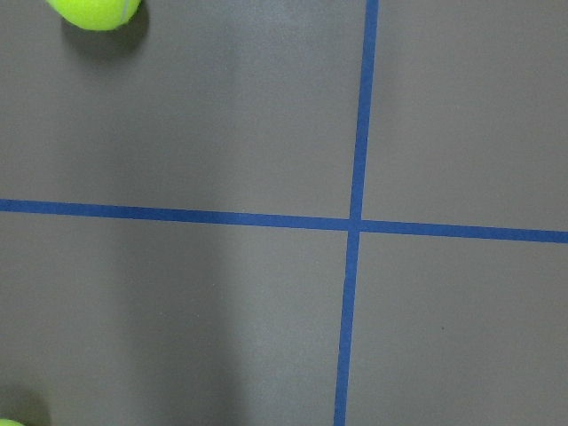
Compute the depth of the spot at column 180, row 300 in camera coordinates. (in m) Format: JSON
Answer:
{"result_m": 0.346}
The spot at column 145, row 147 is how far from the camera? (in m) Format: JSON
Answer:
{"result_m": 0.336}
Is it more than 0.6 m from the camera to the spot at column 493, row 329? Format: JSON
Answer:
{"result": false}
Please report the distance between the lens and the spot at column 341, row 307. (in m) Format: JSON
Answer:
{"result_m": 0.352}
